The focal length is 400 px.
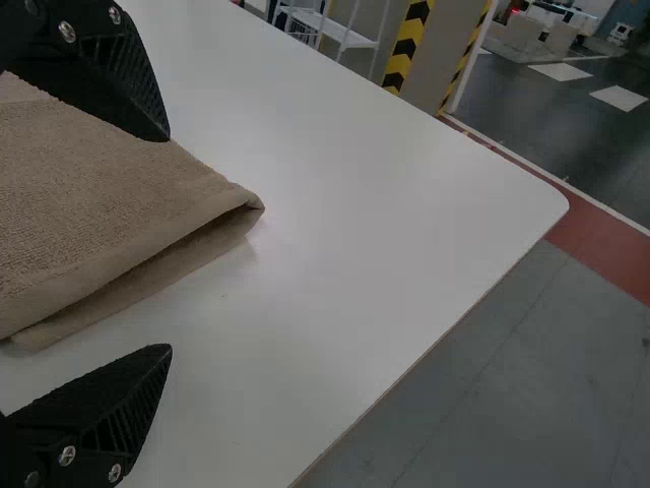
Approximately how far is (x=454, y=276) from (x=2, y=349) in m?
0.274

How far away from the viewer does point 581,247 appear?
6.929ft

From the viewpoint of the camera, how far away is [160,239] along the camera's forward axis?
0.237m

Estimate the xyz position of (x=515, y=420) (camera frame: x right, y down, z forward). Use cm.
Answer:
(56.1, 54.1, 119.7)

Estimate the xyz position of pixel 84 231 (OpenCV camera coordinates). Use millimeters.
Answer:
(-143, -6, 232)

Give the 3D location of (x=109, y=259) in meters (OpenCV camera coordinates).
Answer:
(-0.121, 0.010, 0.219)

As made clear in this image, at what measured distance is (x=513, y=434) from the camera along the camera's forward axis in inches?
45.69

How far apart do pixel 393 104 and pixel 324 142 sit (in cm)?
18.4

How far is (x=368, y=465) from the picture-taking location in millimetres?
997

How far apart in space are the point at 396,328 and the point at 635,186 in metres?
3.737

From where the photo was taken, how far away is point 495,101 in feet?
12.889

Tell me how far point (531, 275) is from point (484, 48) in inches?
209.95

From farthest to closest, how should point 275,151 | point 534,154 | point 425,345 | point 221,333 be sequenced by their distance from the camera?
point 534,154 > point 275,151 > point 425,345 > point 221,333

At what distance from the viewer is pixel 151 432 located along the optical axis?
168mm

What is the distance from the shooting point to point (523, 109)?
156.23 inches

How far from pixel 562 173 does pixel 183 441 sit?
130.21 inches

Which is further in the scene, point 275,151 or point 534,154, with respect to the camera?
point 534,154

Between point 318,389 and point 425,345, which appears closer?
point 318,389

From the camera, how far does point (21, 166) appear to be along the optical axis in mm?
260

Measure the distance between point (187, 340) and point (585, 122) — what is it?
5.056m

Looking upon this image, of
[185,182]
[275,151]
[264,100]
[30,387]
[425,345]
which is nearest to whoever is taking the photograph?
[30,387]

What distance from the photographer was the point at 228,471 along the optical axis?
16.5 cm

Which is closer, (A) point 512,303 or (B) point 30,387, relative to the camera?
(B) point 30,387
